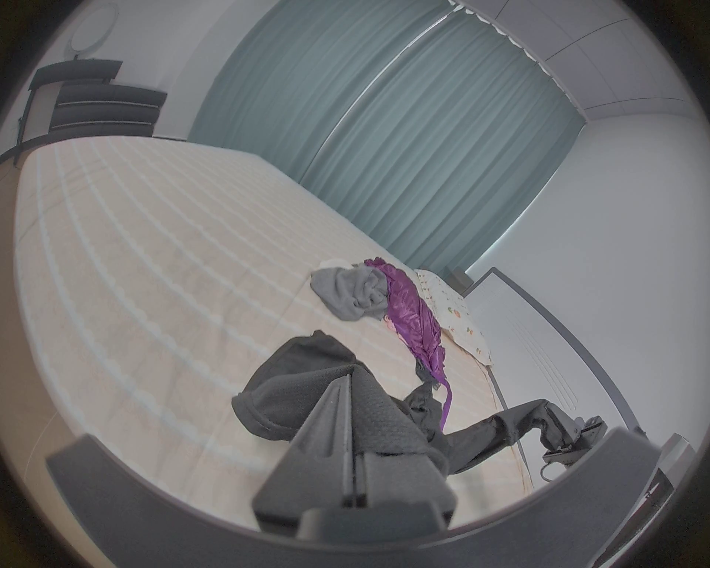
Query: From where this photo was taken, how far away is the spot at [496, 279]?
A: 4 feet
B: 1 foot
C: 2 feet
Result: A
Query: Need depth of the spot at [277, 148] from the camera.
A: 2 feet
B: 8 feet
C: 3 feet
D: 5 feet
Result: D
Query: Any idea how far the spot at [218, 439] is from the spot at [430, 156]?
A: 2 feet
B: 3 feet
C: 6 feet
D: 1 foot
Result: C
